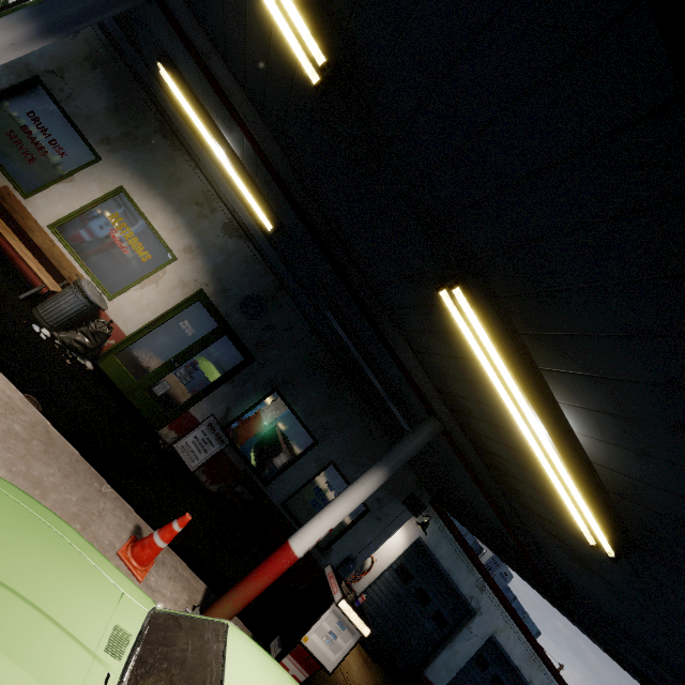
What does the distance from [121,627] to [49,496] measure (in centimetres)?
204

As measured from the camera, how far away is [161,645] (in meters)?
2.17

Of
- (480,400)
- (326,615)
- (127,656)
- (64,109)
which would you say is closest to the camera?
(127,656)

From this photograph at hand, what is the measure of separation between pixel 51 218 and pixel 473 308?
314 inches

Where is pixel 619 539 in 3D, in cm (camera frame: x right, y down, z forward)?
(247, 176, 305)

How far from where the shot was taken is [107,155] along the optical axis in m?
6.80

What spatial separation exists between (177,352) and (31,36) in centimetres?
517

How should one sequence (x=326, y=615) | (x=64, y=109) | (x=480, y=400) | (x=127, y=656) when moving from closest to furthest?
1. (x=127, y=656)
2. (x=480, y=400)
3. (x=326, y=615)
4. (x=64, y=109)

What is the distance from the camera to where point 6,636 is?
1.59 m

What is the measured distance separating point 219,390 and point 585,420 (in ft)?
22.3

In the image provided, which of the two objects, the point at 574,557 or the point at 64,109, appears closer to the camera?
the point at 574,557

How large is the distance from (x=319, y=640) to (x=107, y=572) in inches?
119

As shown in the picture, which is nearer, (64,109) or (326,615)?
(326,615)

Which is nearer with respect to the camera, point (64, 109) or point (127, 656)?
point (127, 656)

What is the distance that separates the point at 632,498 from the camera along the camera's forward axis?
8.80 feet

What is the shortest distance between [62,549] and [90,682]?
2.54 feet

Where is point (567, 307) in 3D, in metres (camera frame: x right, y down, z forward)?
(1.35, -0.21, 2.05)

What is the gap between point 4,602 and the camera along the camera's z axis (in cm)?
168

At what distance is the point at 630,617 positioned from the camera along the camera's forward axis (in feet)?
13.5

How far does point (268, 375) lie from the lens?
7.88 m

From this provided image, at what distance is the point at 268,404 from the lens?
26.1ft

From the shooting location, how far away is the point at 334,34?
7.04 feet

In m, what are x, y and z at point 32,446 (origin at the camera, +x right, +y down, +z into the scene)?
(-3.34, 1.12, 3.69)
